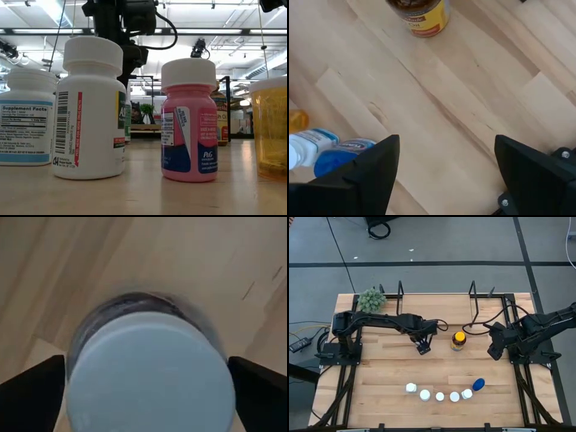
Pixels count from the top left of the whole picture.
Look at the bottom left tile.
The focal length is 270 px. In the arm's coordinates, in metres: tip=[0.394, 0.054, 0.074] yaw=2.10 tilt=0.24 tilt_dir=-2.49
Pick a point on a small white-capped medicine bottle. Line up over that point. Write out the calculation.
Small white-capped medicine bottle: pixel (145, 390)
Going straight down, the gripper lands at: (151, 371)
Error right in the picture ~ -0.003 m
Error up in the picture ~ 0.002 m
Picture right, in the arm's axes = (cos(yaw), sin(yaw)) = (cos(2.10), sin(2.10)) = (-0.505, 0.863)
Picture up, in the arm's axes = (-sin(yaw), cos(yaw)) = (-0.863, -0.505)
Move = error right * picture right + error up * picture up = -0.003 * (-0.505, 0.863) + 0.002 * (-0.863, -0.505) = (0.000, -0.004) m
Goal = tip + move = (0.394, 0.054) + (0.000, -0.004) = (0.394, 0.050) m
Length of the move = sqrt(0.000**2 + (-0.004)**2) = 0.004 m
Lined up before moving (within 0.02 m)? 0.004 < 0.02, so yes
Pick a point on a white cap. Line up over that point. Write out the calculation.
White cap: pixel (76, 397)
Going straight down, the gripper lands at: (151, 371)
Error right in the picture ~ -0.024 m
Error up in the picture ~ 0.000 m
Picture right, in the arm's axes = (cos(yaw), sin(yaw)) = (cos(2.10), sin(2.10)) = (-0.505, 0.863)
Picture up, in the arm's axes = (-sin(yaw), cos(yaw)) = (-0.863, -0.505)
Move = error right * picture right + error up * picture up = -0.024 * (-0.505, 0.863) + 0.000 * (-0.863, -0.505) = (0.012, -0.021) m
Goal = tip + move = (0.394, 0.054) + (0.012, -0.021) = (0.406, 0.033) m
Length of the move = sqrt(0.012**2 + (-0.021)**2) = 0.024 m
Lined up before moving (within 0.02 m)? 0.024 >= 0.02, so no
